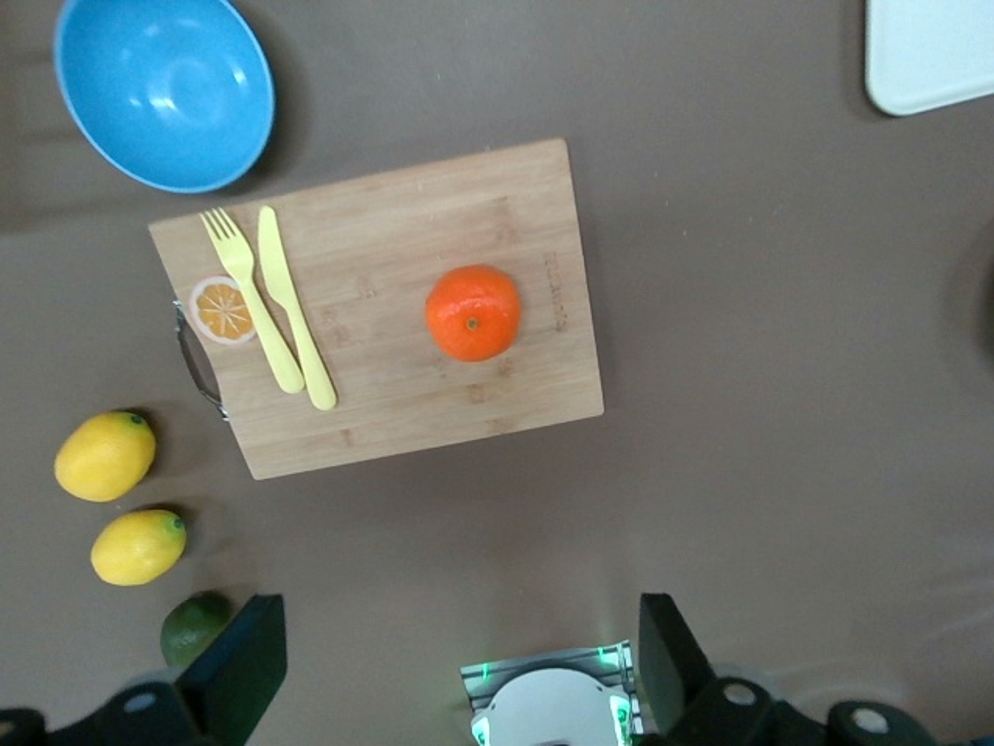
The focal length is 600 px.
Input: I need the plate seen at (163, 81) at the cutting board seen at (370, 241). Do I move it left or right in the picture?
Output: Right.
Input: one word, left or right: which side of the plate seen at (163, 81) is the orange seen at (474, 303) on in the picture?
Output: Right.
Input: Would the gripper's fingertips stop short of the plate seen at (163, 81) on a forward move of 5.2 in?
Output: Yes.
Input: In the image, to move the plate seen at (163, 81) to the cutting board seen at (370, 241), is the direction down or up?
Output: Down.
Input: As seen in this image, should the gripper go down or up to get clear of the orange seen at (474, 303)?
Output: Down.
